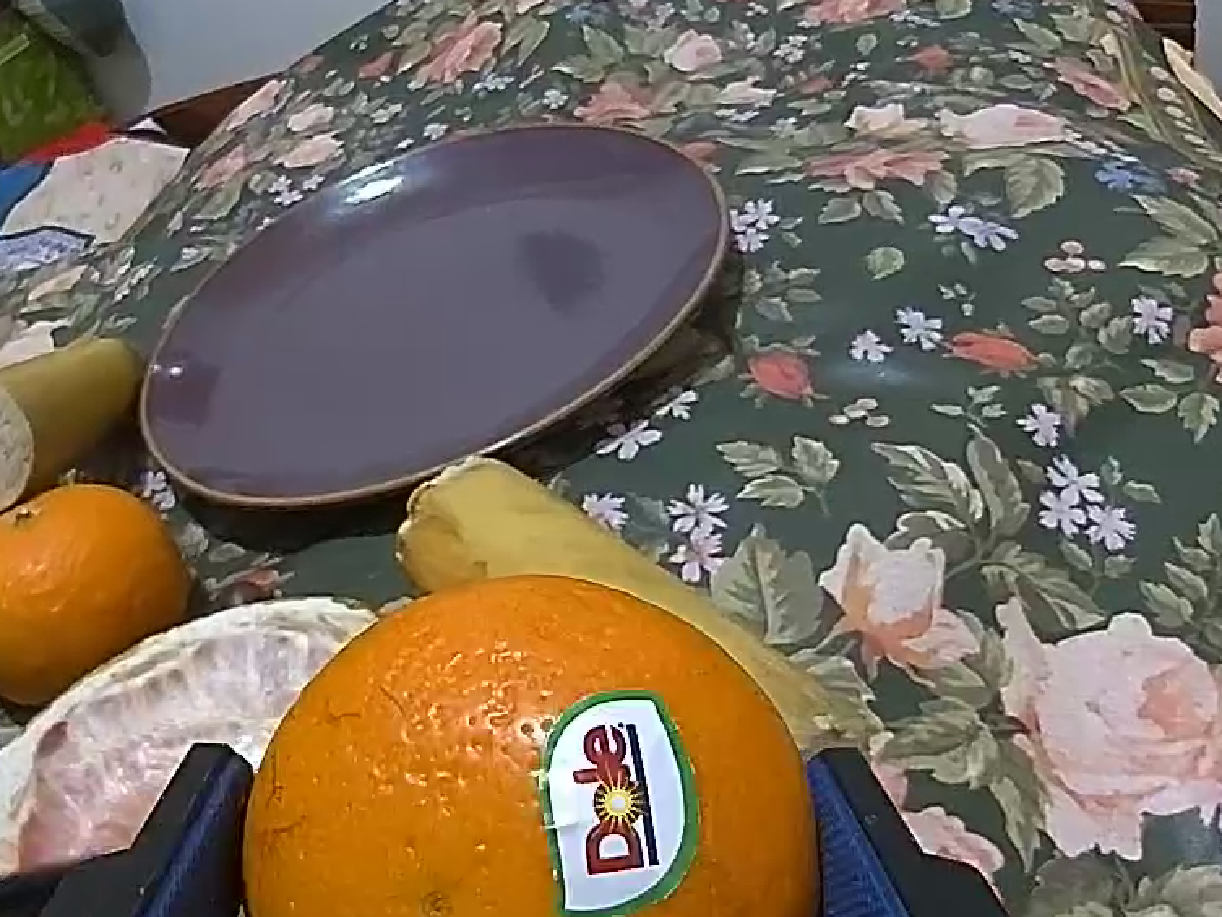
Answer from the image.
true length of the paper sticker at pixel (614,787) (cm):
2.2
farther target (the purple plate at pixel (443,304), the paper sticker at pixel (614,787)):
purple plate
